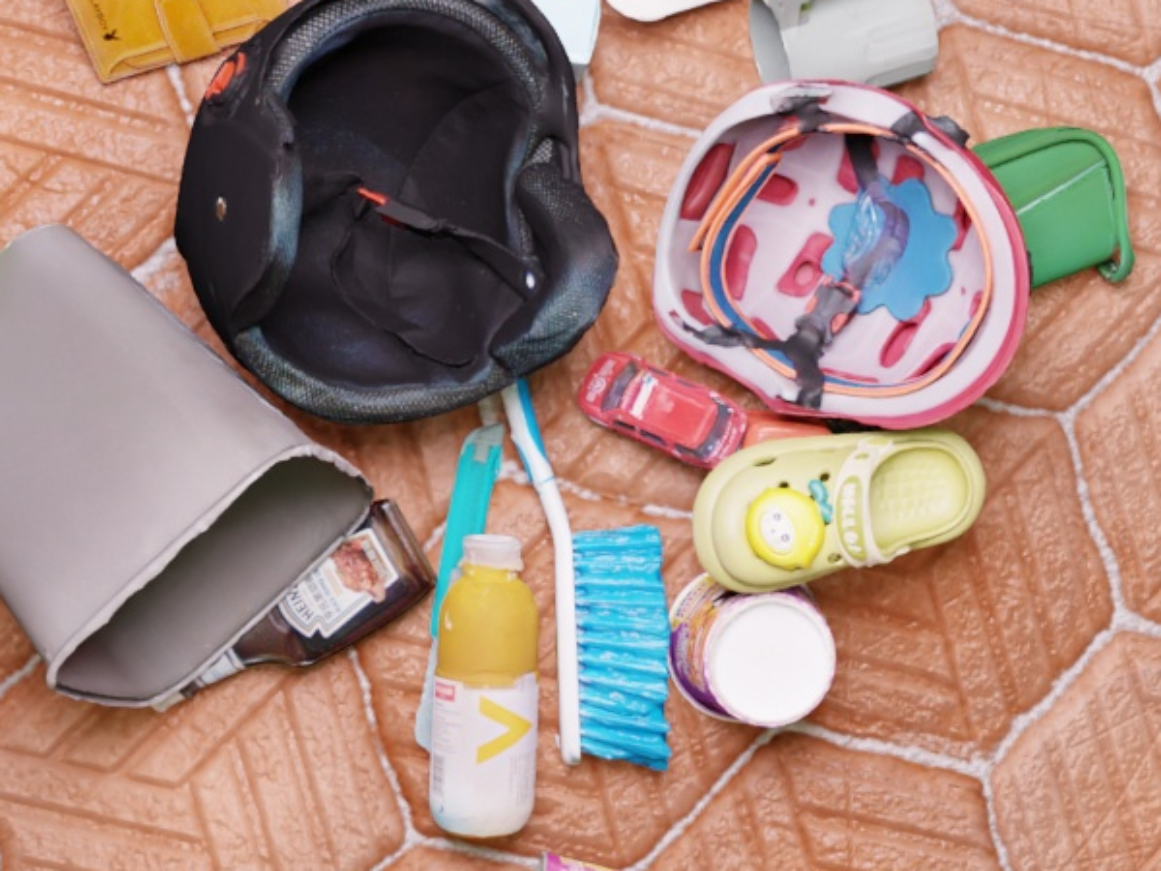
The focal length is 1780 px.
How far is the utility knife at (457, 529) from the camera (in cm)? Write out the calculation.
Opposite edges: (497, 417), (416, 740)
Actual size across the line of sight ≈ 21.9 cm
Apparent size = √((497 − 416)² + (740 − 417)²) = 333 px
Distance = focal length × actual size / apparent size = 1780 × 21.9 / 333 = 117.1 cm
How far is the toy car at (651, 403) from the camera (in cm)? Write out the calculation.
Opposite edges: (584, 377), (741, 445)
Actual size across the line of sight ≈ 11.0 cm
Apparent size = √((741 − 584)² + (445 − 377)²) = 171 px
Distance = focal length × actual size / apparent size = 1780 × 11.0 / 171 = 114.5 cm
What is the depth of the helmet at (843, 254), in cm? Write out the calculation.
Opposite edges: (654, 266), (1030, 266)
Actual size across the line of sight ≈ 23.7 cm
Apparent size = 1030 − 654 = 376 px
Distance = focal length × actual size / apparent size = 1780 × 23.7 / 376 = 112.2 cm
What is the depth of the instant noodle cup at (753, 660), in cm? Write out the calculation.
Opposite edges: (669, 651), (835, 651)
Actual size across the line of sight ≈ 10.8 cm
Apparent size = 835 − 669 = 166 px
Distance = focal length × actual size / apparent size = 1780 × 10.8 / 166 = 115.8 cm
